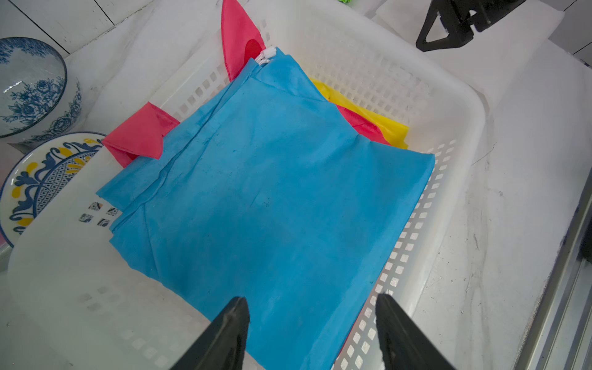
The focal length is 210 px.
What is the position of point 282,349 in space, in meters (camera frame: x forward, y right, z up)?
(0.158, -0.016, -0.118)

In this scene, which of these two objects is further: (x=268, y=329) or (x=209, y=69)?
(x=209, y=69)

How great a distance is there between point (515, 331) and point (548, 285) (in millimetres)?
81

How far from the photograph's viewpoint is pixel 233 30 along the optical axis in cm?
20.4

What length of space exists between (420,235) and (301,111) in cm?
16.1

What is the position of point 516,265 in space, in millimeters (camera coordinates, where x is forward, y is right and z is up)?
(280, 289, -103)

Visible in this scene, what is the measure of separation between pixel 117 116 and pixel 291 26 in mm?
256

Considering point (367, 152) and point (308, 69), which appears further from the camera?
point (308, 69)

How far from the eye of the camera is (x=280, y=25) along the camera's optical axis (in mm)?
254

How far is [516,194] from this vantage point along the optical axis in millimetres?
306

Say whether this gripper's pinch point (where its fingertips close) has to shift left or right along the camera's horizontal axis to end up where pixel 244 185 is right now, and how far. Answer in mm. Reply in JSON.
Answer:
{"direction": "left", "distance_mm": 56}

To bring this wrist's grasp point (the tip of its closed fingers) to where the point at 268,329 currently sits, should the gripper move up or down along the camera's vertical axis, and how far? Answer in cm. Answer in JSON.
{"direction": "down", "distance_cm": 5.6}

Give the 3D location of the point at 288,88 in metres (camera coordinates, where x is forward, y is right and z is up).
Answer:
(0.226, -0.016, 0.098)

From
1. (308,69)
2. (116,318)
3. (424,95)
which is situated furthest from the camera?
(308,69)

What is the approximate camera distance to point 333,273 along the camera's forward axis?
0.579ft

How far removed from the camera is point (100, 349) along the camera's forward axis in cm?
13.6

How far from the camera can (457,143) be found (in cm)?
20.8

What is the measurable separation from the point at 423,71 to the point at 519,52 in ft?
1.064

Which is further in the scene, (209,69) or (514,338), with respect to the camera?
(514,338)

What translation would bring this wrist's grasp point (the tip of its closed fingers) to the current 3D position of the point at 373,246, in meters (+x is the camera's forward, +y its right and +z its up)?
(0.087, 0.061, 0.000)

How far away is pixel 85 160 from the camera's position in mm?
238

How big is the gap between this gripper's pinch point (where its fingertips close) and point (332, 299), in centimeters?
8.6

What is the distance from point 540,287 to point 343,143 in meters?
0.327

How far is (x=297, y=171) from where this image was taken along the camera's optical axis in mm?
209

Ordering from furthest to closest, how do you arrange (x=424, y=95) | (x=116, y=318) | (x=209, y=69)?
(x=424, y=95), (x=209, y=69), (x=116, y=318)

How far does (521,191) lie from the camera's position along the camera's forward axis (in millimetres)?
309

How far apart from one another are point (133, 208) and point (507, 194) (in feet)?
1.518
